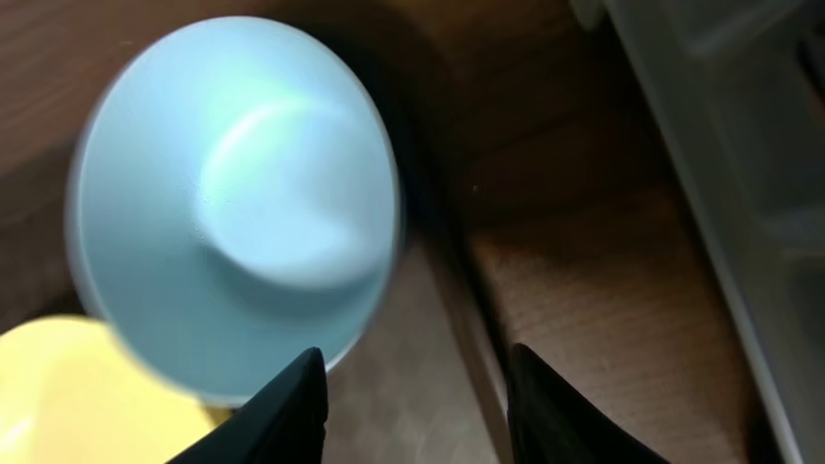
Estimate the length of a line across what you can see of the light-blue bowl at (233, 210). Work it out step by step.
Real size ≈ 12.3 cm
Edge pixels: (99, 103), (374, 309)
Size in pixels = sqrt((374 - 99)^2 + (309 - 103)^2) = 344 px
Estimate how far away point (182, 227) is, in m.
0.175
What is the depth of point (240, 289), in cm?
17.5
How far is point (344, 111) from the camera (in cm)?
16.5
